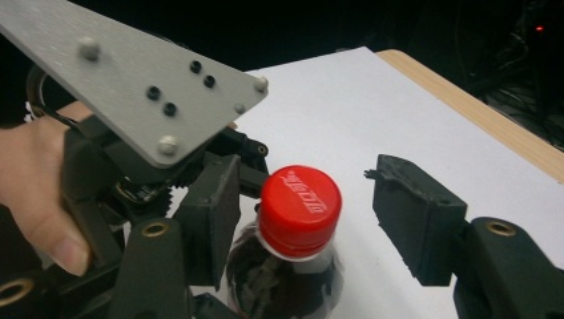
Input: As seen in the photo, which lies farther from the camera: point (x=402, y=262) or the red cap located at (x=299, y=206)?
1) the red cap located at (x=299, y=206)
2) point (x=402, y=262)
Output: 2
Input: is point (x=503, y=77) further away than 3.5 meters from cam
1) No
2) Yes
Output: 1
Input: For this image, determine the depth of point (x=283, y=259).
1) 0.051 meters
2) 0.098 meters
Output: 2
